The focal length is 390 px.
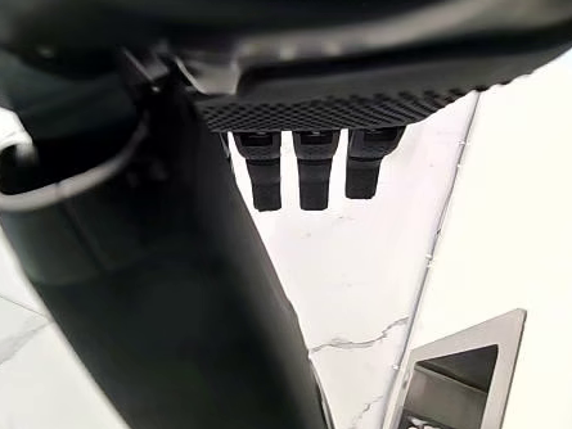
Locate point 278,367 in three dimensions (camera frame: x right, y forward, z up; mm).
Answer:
(-1, 63, -26)

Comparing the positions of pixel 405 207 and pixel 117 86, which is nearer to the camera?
pixel 117 86

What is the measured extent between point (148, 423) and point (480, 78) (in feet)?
0.238

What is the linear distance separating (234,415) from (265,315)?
0.68 inches

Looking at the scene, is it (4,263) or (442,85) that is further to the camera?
(4,263)

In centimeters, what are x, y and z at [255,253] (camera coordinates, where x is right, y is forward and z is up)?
(-0.5, 6.2, -0.7)

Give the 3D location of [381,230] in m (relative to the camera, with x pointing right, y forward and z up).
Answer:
(0.181, 0.737, -0.033)

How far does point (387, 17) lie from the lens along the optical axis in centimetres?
4.7

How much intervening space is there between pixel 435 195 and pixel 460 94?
73.8cm

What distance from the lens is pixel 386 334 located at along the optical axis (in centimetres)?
66.0

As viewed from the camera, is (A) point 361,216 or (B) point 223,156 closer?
(B) point 223,156

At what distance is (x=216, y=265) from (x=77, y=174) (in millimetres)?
22

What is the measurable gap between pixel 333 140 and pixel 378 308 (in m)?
0.590

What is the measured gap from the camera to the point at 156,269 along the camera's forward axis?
0.050m

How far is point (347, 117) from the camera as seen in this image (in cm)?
8.1

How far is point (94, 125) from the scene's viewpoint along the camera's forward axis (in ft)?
0.161

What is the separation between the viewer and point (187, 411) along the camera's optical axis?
59 millimetres

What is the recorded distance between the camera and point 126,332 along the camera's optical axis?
0.172 feet

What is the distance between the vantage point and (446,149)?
2.598ft

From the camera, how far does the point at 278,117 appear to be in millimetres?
79

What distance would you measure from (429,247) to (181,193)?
2.370 ft
